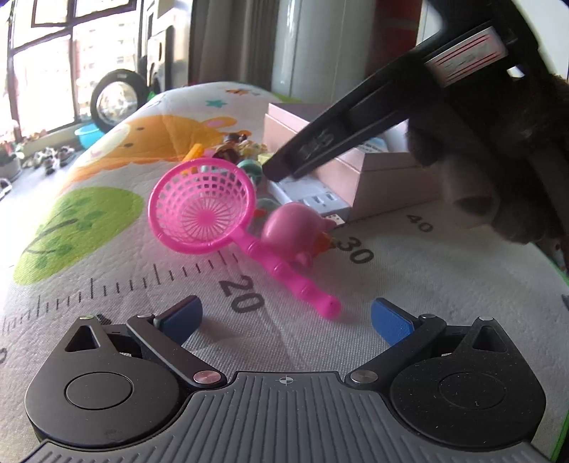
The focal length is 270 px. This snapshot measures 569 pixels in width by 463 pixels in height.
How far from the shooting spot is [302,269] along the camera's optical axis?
0.616ft

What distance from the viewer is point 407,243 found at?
22.6 centimetres

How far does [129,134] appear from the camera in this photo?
0.359 metres

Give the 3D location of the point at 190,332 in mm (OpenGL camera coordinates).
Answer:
(-44, -46, -115)

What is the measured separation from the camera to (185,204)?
0.180 meters

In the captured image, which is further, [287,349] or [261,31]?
[261,31]

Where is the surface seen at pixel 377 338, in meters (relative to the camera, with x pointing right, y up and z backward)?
(0.057, -0.063, -0.147)

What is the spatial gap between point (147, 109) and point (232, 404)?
56.2 cm

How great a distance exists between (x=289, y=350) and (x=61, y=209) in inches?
10.51

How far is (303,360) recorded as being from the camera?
133mm

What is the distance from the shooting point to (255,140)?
39.8 cm

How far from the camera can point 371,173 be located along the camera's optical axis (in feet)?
0.711

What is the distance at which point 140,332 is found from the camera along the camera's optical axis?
78 mm

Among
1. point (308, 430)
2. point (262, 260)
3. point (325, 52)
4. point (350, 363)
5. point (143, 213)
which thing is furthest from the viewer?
point (325, 52)

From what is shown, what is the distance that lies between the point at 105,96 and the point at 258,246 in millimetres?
1910

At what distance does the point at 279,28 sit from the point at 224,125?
59.9 centimetres

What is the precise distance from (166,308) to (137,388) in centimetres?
10.2

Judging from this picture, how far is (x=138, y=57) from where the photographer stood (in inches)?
67.61

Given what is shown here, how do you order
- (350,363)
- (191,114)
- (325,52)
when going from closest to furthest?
(350,363)
(191,114)
(325,52)

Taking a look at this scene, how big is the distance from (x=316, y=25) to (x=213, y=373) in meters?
0.894

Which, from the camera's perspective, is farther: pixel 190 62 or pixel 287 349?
pixel 190 62

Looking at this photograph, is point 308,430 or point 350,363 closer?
point 308,430

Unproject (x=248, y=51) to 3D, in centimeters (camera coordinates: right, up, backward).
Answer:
(-12.8, 65.6, -78.9)
